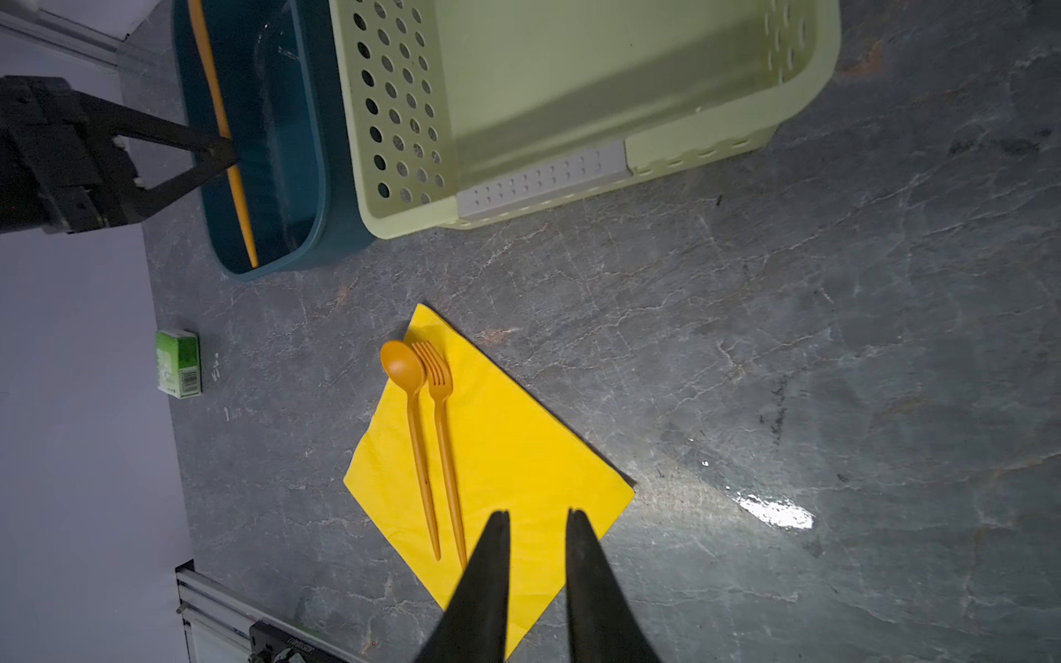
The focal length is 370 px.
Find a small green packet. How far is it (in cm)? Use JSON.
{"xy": [174, 343], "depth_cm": 46.1}
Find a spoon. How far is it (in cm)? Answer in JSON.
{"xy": [403, 367], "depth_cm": 29.6}
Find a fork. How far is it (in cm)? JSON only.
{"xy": [440, 378], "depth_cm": 29.5}
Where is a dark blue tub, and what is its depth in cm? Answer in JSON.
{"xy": [270, 37], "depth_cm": 34.9}
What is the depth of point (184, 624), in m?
0.57
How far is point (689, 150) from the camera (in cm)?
13.1
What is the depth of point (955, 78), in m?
0.16
